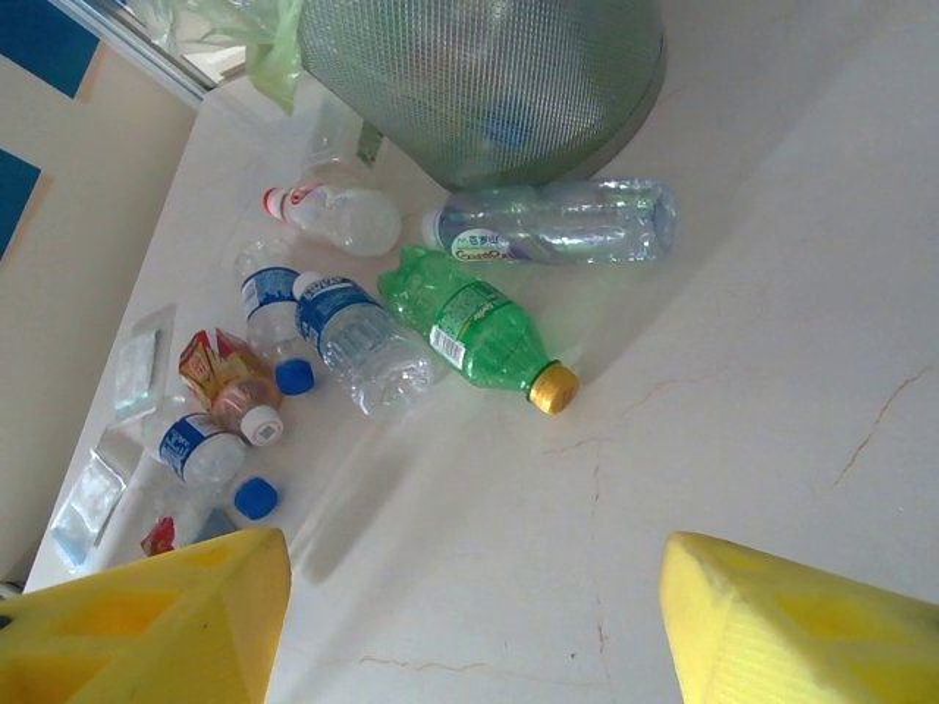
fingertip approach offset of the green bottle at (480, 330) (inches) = 10.2
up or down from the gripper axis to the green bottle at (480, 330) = down
